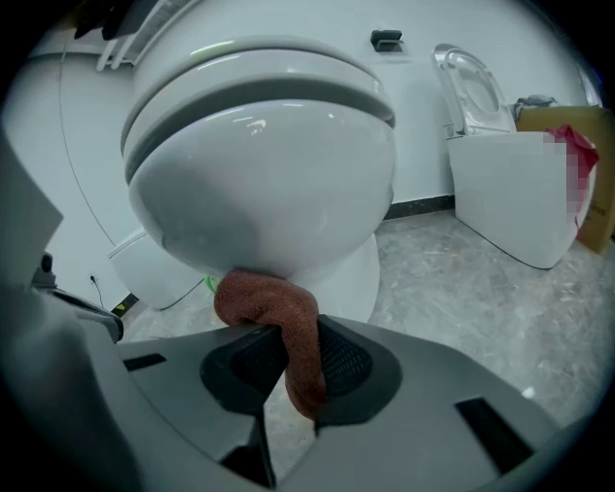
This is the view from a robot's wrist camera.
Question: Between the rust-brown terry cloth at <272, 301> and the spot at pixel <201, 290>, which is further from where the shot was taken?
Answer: the spot at pixel <201, 290>

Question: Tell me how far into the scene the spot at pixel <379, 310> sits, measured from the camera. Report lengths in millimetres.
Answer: 359 millimetres

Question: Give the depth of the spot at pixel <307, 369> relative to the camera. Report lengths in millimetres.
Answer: 88 millimetres

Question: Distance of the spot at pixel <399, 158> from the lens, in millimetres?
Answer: 679 millimetres

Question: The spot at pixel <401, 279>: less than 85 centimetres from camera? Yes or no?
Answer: yes

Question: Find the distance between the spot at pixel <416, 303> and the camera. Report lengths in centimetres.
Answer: 33.4 centimetres

